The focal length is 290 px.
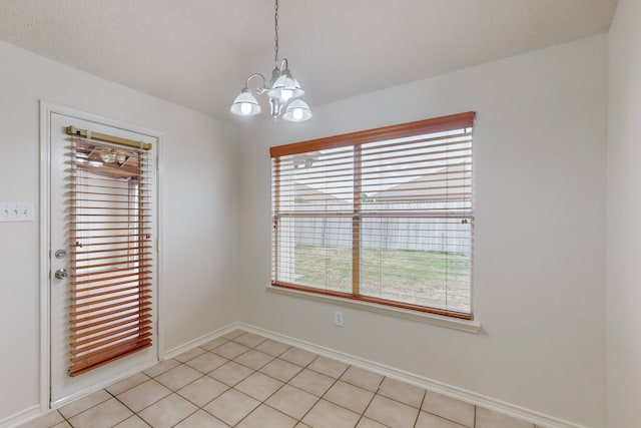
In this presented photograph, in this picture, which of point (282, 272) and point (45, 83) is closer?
point (45, 83)

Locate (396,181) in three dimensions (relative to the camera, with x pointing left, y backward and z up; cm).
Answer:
(-62, -234, 26)

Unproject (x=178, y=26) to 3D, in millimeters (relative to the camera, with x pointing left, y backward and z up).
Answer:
(933, -1878, 1234)

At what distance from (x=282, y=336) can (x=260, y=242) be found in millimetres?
1010

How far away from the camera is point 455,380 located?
2068 millimetres

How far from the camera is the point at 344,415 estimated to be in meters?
1.88

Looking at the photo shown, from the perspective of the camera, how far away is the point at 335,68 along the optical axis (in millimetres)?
2221

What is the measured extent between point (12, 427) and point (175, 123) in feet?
7.91

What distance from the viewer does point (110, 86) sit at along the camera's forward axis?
2.23m

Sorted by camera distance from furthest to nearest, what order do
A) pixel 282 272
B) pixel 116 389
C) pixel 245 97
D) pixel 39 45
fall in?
1. pixel 282 272
2. pixel 116 389
3. pixel 39 45
4. pixel 245 97

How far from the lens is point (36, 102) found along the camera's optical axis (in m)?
1.87

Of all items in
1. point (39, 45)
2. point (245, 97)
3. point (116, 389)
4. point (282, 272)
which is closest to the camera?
point (245, 97)

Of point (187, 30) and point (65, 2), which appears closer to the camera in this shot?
point (65, 2)

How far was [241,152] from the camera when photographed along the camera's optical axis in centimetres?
330

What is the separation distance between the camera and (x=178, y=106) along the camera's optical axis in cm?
271

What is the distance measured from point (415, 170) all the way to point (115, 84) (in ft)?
8.10

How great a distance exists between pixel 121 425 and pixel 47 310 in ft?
2.97

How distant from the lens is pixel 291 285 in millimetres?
2918

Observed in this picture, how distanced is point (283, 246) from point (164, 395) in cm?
155

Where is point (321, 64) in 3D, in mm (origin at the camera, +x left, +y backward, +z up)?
(-4, -2205, 1154)

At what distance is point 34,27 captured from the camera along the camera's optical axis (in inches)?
66.2

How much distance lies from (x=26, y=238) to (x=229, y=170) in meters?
1.75
